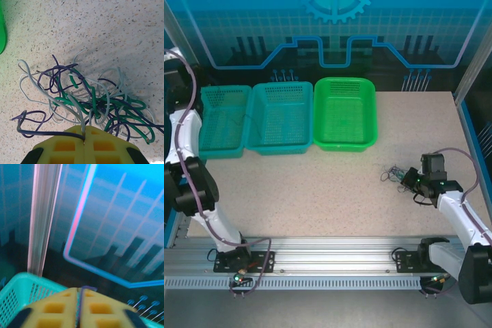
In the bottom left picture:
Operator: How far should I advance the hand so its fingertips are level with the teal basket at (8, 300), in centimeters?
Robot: 16.2
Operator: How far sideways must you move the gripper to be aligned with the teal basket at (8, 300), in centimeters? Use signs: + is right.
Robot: -17.6
